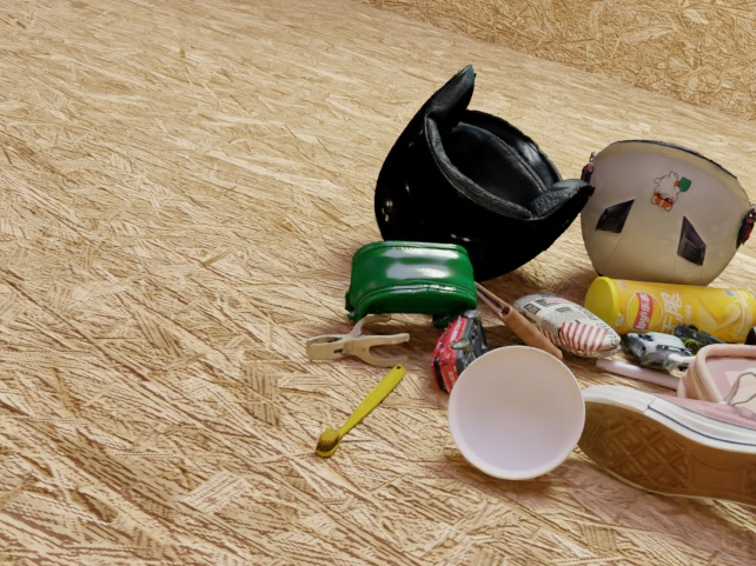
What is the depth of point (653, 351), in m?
1.203
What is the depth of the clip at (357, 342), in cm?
109.9
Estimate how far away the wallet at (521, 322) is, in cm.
118.5
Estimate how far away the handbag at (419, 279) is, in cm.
115.0
